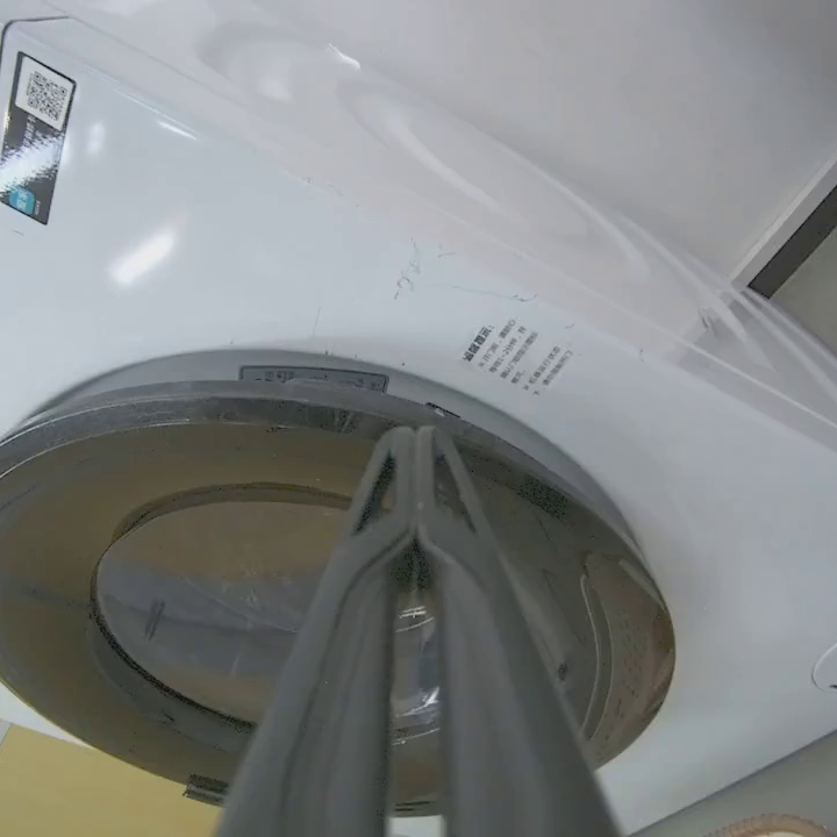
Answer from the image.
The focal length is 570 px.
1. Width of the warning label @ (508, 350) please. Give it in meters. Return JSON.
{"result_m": 0.03}
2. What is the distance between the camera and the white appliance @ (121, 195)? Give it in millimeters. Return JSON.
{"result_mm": 240}
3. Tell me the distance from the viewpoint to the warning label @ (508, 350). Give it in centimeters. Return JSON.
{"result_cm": 27}
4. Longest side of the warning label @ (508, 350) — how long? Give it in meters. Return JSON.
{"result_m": 0.05}
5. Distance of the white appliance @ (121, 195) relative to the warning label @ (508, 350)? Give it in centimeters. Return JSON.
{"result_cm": 18}
